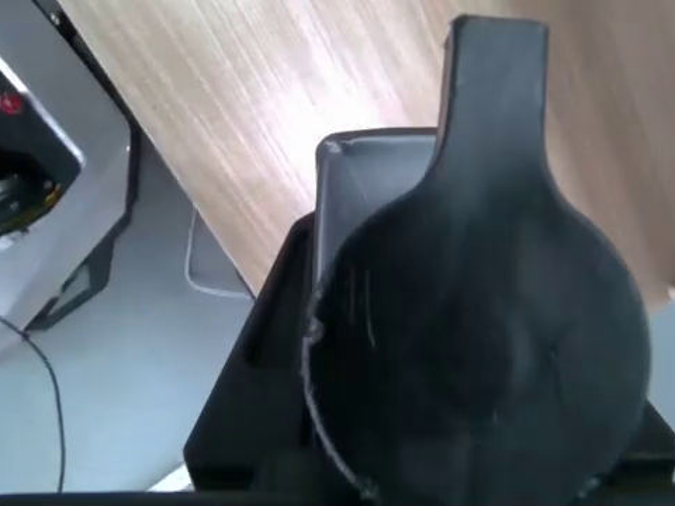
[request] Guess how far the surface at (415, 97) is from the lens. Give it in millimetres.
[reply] 315mm
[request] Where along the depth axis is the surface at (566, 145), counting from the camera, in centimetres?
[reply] 35.2cm
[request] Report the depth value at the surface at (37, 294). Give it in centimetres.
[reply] 78.1cm
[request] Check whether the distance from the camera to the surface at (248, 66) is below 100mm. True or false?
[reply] False
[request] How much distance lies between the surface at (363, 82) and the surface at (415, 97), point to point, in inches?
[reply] 1.5in
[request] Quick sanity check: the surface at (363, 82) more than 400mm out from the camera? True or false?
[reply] False
